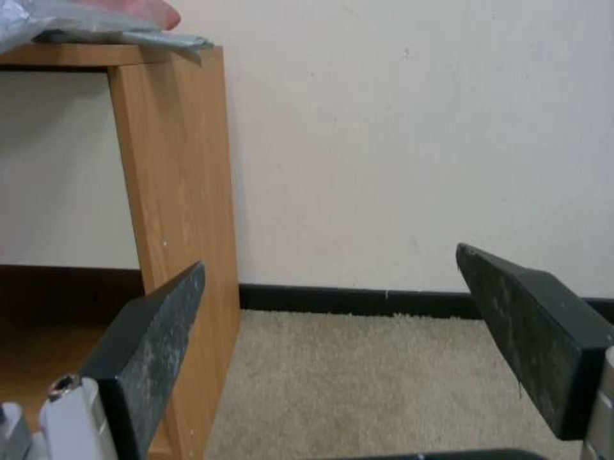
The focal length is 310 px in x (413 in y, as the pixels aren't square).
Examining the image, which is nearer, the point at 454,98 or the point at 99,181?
the point at 99,181

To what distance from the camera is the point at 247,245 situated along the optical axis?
726mm

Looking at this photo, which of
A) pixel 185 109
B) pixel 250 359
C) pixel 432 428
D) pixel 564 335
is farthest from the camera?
pixel 250 359

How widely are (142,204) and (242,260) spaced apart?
1.430 feet

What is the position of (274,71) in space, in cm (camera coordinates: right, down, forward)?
(-6.5, -23.3, 60.7)

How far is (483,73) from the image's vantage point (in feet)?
1.985

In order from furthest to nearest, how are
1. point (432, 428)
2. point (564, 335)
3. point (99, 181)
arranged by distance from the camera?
point (432, 428)
point (99, 181)
point (564, 335)

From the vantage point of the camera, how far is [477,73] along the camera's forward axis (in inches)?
23.86

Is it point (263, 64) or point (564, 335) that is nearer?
point (564, 335)

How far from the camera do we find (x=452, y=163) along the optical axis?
664 millimetres

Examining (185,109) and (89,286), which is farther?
(89,286)

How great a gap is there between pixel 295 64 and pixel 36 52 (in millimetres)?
424

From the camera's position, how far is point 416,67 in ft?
1.981

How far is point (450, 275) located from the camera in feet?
2.465

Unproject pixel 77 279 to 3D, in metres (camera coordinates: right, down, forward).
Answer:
(-0.514, 0.081, 0.691)

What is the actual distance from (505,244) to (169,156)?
72.3 cm

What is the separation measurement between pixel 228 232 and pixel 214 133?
160mm

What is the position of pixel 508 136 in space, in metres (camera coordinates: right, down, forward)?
(0.416, -0.148, 0.643)

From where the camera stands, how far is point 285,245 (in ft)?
2.392

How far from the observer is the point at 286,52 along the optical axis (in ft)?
1.957

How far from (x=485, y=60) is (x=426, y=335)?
1.503 feet

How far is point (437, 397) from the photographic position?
60.5 centimetres

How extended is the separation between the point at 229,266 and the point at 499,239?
608 millimetres
